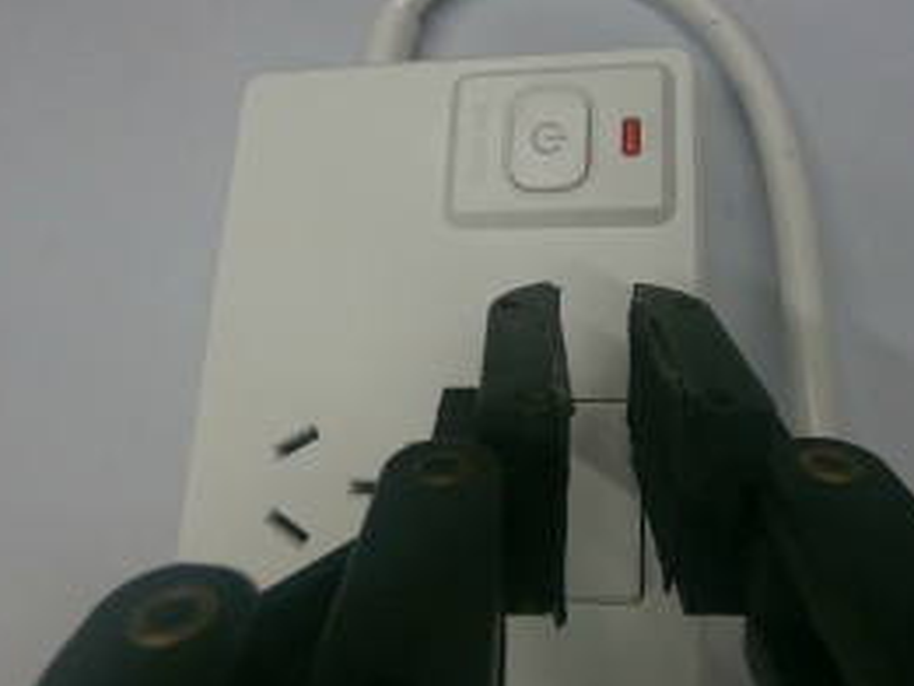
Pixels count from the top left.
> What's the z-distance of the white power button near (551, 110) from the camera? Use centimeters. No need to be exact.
13
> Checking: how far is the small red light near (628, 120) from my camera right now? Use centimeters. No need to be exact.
13
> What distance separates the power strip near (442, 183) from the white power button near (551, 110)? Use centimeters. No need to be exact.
2
